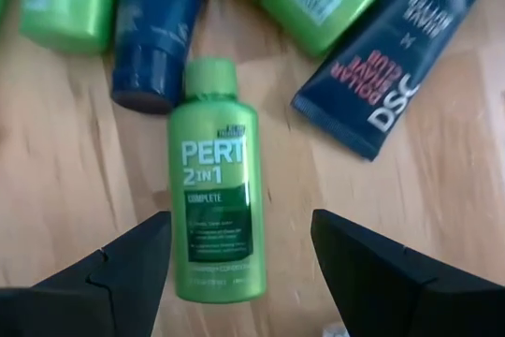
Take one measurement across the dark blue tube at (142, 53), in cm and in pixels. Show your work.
Physical size: about 2.9 cm
Edge pixels: (114, 51), (186, 58)
Apparent size = sqrt((186 - 114)^2 + (58 - 51)^2) = 72 px
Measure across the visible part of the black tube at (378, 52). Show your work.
Physical size: about 3.5 cm
Edge pixels: (350, 34), (422, 81)
Apparent size = sqrt((422 - 350)^2 + (81 - 34)^2) = 86 px
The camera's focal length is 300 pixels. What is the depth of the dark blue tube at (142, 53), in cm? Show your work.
Distance from the camera = focal length * physical size / apparent size = 300 * 2.9 / 72 = 12.1 cm
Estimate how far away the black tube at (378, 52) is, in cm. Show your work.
Distance from the camera = focal length * physical size / apparent size = 300 * 3.5 / 86 = 12.2 cm
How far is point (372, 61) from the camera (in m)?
0.122
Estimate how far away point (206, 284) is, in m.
0.113
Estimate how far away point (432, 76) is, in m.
0.135
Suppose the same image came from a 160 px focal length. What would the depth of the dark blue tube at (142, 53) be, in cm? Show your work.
Distance from the camera = focal length * physical size / apparent size = 160 * 2.9 / 72 = 6.4 cm
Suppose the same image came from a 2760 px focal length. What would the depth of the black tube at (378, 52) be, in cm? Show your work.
Distance from the camera = focal length * physical size / apparent size = 2760 * 3.5 / 86 = 112.3 cm
